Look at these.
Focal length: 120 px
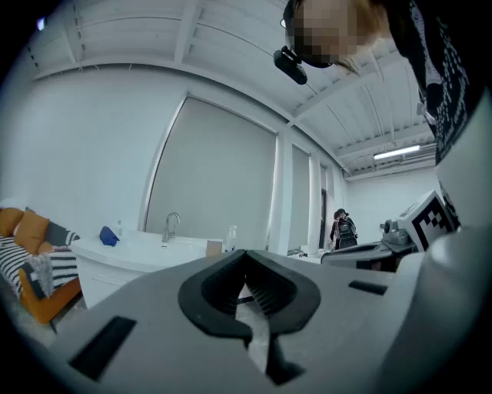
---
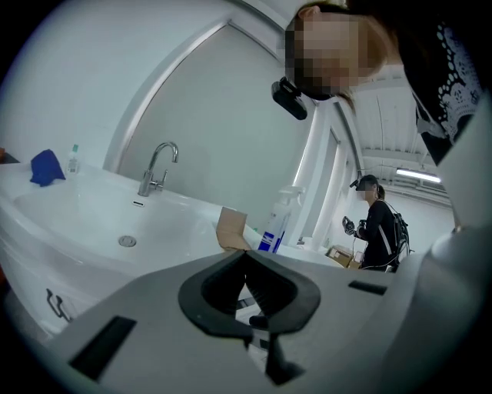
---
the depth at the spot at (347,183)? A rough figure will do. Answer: About 7 ft.
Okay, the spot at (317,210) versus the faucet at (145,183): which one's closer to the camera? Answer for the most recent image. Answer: The faucet at (145,183).
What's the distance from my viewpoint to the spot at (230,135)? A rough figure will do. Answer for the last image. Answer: About 3 ft.
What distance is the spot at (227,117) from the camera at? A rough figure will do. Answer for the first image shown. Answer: About 5 ft.
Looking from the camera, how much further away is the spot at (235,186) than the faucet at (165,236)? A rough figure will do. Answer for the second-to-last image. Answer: About 2 ft.
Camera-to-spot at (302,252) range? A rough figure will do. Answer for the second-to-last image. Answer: About 6 ft.
